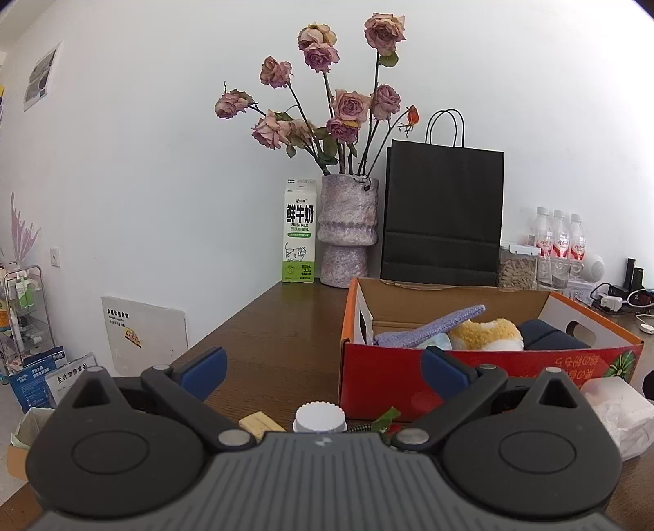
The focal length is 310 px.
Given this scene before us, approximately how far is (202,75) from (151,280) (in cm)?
67.2

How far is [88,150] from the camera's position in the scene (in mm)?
857

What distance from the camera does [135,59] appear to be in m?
0.76

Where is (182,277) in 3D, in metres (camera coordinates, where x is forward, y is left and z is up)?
(0.861, 0.432, -0.012)

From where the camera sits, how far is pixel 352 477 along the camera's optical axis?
0.05 meters

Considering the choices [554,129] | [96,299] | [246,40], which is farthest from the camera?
[96,299]

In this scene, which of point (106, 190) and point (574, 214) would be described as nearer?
point (574, 214)

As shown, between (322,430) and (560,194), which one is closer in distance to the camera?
(322,430)

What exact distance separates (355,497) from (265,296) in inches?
21.24

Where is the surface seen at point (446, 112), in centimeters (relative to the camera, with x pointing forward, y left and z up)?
(63.6, -30.1, 39.6)

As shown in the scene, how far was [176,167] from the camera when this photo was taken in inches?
31.54

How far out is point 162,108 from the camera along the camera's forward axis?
30.48 inches

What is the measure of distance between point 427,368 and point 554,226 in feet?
2.44

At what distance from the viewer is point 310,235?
67.5cm

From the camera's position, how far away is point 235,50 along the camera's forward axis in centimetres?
70.2

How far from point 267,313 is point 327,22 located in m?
0.79

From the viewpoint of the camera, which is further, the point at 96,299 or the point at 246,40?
the point at 96,299

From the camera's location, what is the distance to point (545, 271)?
552mm

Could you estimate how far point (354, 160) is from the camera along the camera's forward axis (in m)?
0.61

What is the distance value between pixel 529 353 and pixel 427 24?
2.821 ft

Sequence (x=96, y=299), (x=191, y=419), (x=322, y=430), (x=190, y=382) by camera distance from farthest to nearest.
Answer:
(x=96, y=299), (x=322, y=430), (x=190, y=382), (x=191, y=419)

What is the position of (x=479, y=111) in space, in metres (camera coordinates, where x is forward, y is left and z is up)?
(0.627, -0.396, 0.413)

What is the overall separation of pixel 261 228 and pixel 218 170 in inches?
8.38
